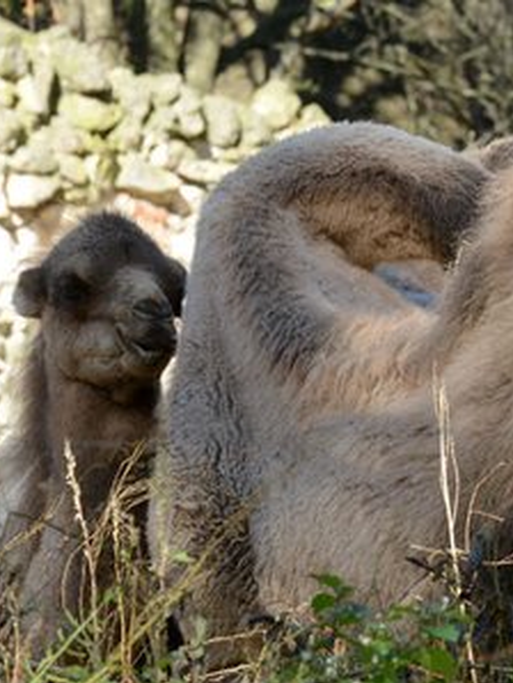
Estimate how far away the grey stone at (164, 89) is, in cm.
1475.0
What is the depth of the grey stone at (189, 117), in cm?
1470.3
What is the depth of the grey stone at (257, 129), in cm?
1501.6
